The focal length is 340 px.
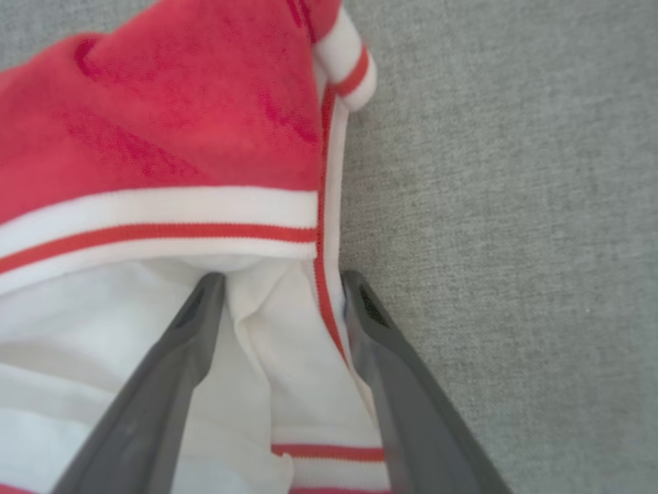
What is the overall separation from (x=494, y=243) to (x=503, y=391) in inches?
1.62

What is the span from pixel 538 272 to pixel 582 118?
4.1 cm

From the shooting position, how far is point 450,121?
0.316 feet

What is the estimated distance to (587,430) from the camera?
0.311 feet

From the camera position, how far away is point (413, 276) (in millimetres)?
96

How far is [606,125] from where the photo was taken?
95 millimetres

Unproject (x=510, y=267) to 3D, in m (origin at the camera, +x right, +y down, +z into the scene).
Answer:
(0.048, 0.006, 0.095)

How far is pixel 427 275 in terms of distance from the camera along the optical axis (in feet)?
0.313

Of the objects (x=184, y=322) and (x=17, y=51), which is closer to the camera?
(x=184, y=322)

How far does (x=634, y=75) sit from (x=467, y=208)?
55mm

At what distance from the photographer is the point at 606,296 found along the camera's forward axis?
0.094m

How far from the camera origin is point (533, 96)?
0.096 metres

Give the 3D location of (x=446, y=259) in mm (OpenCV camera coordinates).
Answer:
(32, 4, 95)

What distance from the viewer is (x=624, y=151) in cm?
9.5

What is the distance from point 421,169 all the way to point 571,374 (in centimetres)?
6.9

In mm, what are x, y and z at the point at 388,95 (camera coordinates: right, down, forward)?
(16, -41, 97)

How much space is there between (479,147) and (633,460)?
0.099 m

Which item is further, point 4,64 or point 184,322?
point 4,64

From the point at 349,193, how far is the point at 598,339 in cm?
7.8

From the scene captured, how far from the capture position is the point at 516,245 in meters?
0.095
